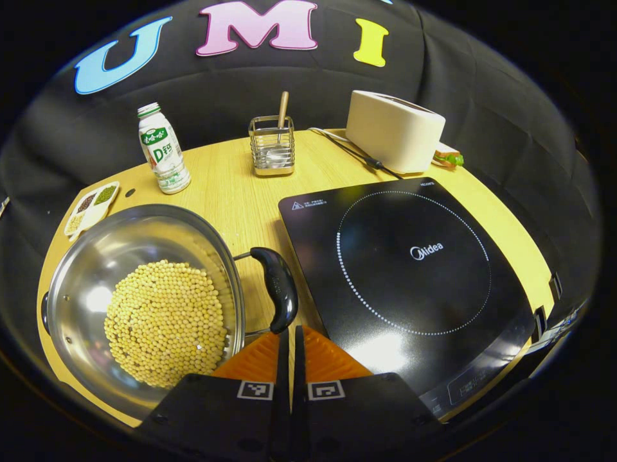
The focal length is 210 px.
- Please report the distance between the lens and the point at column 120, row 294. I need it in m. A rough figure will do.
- Around 0.17 m
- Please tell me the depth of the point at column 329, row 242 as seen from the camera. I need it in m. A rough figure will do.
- Around 0.19 m
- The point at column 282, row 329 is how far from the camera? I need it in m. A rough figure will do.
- Around 0.12 m
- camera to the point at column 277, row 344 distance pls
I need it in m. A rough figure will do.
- Around 0.11 m
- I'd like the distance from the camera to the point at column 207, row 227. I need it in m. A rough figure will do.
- Around 0.17 m
